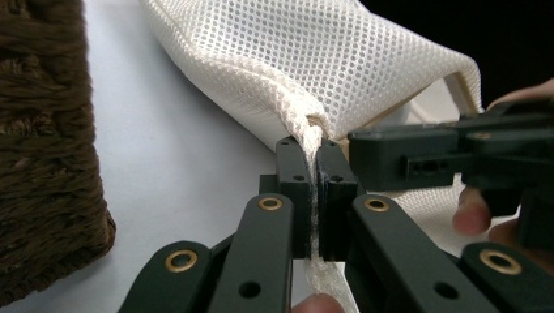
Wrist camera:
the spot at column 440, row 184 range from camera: 0.11 m
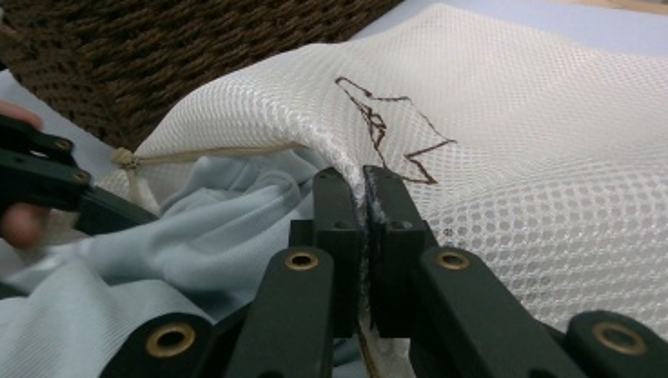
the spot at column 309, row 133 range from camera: 0.13 m
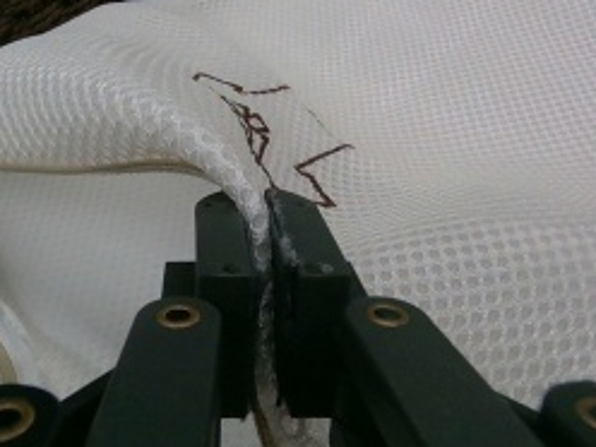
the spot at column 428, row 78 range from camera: 0.24 m
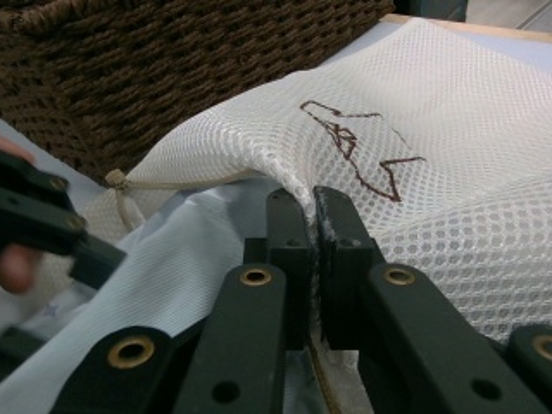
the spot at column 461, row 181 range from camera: 0.21 m
